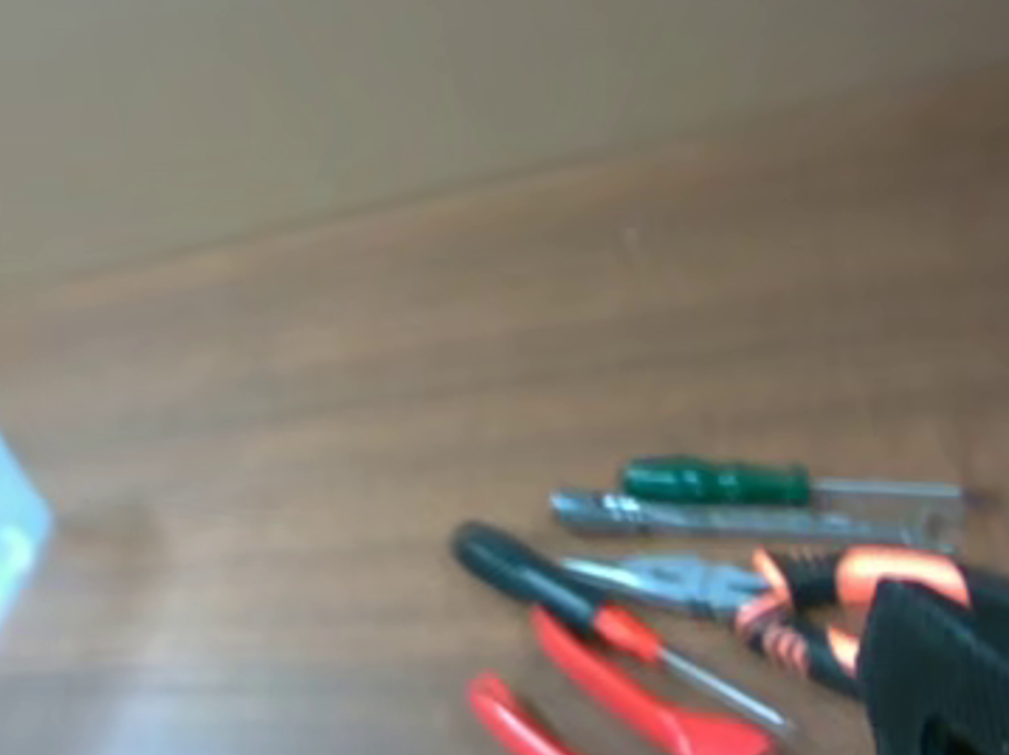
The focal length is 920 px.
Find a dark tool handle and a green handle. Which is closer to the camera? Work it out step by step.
Dark tool handle: at (830, 578), depth ≈ 31.1 cm
Green handle: at (666, 480), depth ≈ 36.5 cm
Compare the depths: 31.1 < 36.5
Closer: dark tool handle
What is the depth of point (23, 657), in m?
0.433
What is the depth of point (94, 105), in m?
0.686
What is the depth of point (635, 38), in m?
0.590
